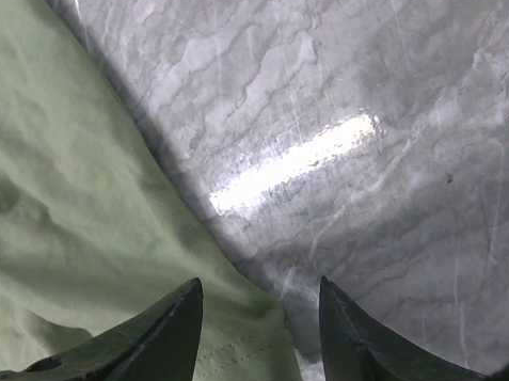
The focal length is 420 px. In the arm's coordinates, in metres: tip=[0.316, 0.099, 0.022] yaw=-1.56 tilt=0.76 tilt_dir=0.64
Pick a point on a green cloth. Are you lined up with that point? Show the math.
Green cloth: pixel (58, 229)
Spot straight below the gripper: (277, 279)
Gap right in the picture: about -0.109 m
Gap up in the picture: about 0.009 m
Picture right, in the arm's axes = (cos(yaw), sin(yaw)) = (cos(-1.56), sin(-1.56)) = (0.011, -1.000)
Picture up, in the arm's axes = (-sin(yaw), cos(yaw)) = (1.000, 0.011)
Move = gap right * picture right + gap up * picture up = -0.109 * (0.011, -1.000) + 0.009 * (1.000, 0.011) = (0.008, 0.109) m
New position = tip + move = (0.316, 0.099) + (0.008, 0.109) = (0.324, 0.208) m
Length of the move = sqrt(0.008^2 + 0.109^2) = 0.109 m
Lined up (within 0.02 m)? 0.109 >= 0.02, so no
